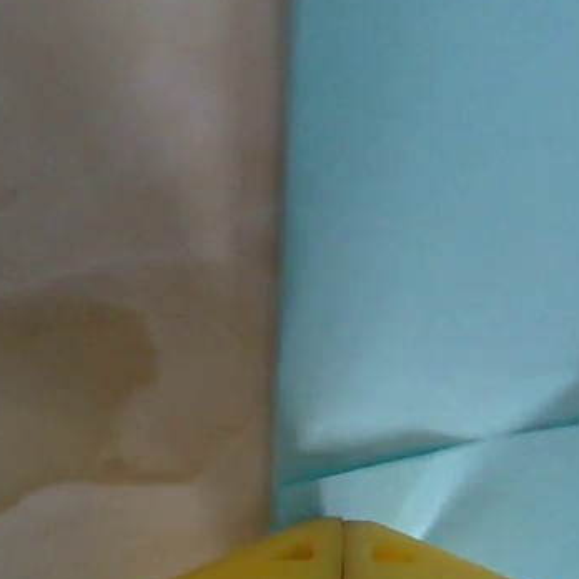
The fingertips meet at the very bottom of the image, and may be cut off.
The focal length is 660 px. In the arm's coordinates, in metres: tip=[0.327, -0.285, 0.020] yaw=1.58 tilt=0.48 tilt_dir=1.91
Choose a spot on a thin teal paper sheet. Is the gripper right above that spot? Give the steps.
Thin teal paper sheet: pixel (554, 108)
Going straight down, the gripper lands at: (330, 536)
Error right in the picture ≈ 0.033 m
Error up in the picture ≈ 0.062 m
Picture right, in the arm's axes = (cos(yaw), sin(yaw)) = (cos(1.58), sin(1.58)) = (-0.009, 1.000)
Picture up, in the arm's axes = (-sin(yaw), cos(yaw)) = (-1.000, -0.009)
Move = error right · picture right + error up · picture up = 0.033 · (-0.009, 1.000) + 0.062 · (-1.000, -0.009) = (-0.062, 0.032) m
Target = tip + move = (0.327, -0.285) + (-0.062, 0.032) = (0.265, -0.253) m
Length of the move = √((-0.062)² + 0.032²) = 0.070 m
Lined up (within 0.02 m)? 0.070 ≥ 0.02, so no
